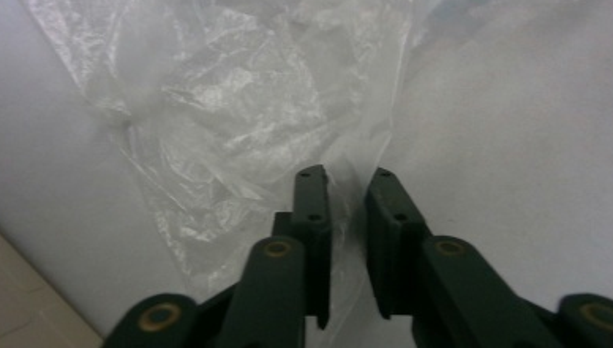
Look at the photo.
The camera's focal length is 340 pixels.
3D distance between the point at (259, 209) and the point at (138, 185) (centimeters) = 3
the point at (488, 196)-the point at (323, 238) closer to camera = point at (323, 238)
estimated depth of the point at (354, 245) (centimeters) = 9
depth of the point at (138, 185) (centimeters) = 9
